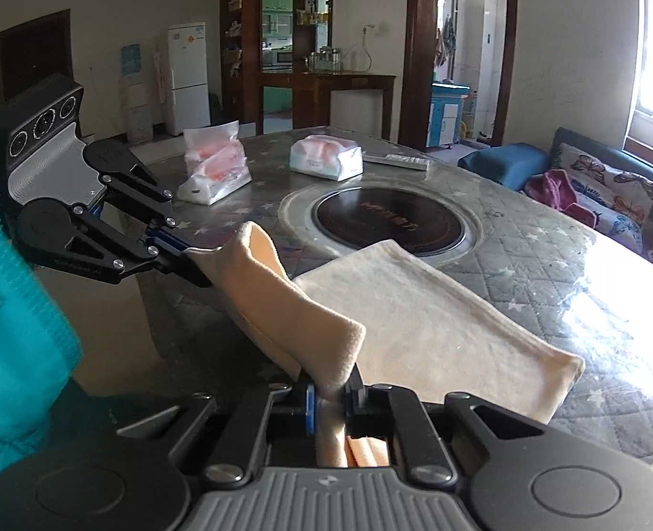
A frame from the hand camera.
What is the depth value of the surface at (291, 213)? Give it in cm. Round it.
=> 54cm
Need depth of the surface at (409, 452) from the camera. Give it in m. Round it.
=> 0.06m
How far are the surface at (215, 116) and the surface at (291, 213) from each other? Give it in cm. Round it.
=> 444cm
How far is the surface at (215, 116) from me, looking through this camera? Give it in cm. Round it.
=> 428cm
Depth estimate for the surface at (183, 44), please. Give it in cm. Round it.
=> 327cm
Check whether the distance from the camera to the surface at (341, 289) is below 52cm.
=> yep
